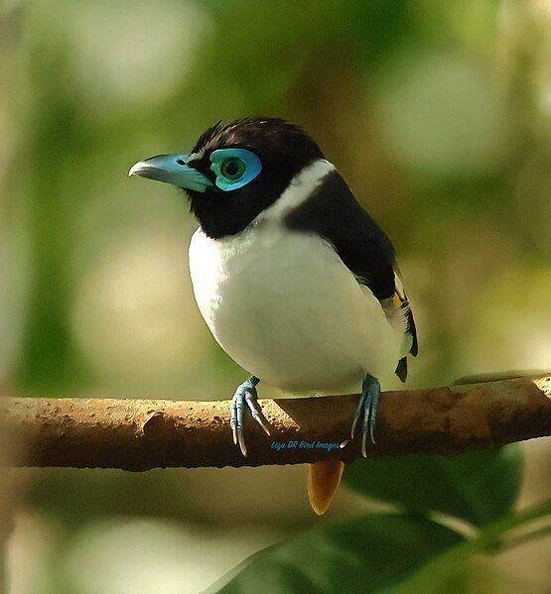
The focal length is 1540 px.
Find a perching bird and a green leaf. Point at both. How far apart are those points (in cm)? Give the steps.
Perching bird: pixel (289, 273), depth ≈ 45.3 cm
Green leaf: pixel (344, 557), depth ≈ 49.0 cm
Offset in the image plane ≈ 9.2 cm
Depth offset = 49.0 - 45.3 = 3.7 cm
Straight-line distance = sqrt(offset in the image plane^2 + depth offset^2) = sqrt(9.2^2 + 3.7^2) = 9.9 cm
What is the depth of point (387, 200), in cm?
64.7
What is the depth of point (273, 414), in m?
0.453
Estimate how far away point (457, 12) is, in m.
0.610
